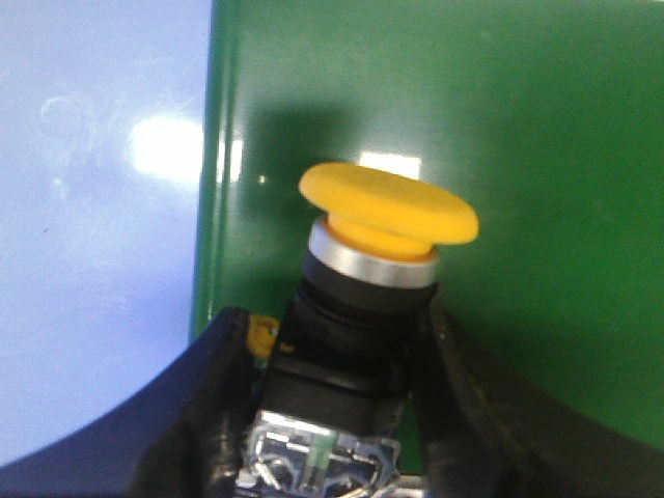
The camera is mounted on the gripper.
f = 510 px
Checking: how far is point (590, 208) from my camera right now? Use millimeters. Leave out the unit.
156
How far from point (239, 352) is point (602, 433)? Use millimeters. Leave out the unit.
66
Estimate the camera's range to point (609, 62). Use millimeters. Leave out the unit.
151
Can you tell if point (239, 352) is closer to the camera than point (602, 433)? Yes or no?
No.
Is distance camera to point (587, 244) smaller than 300 mm? Yes or no?
Yes.
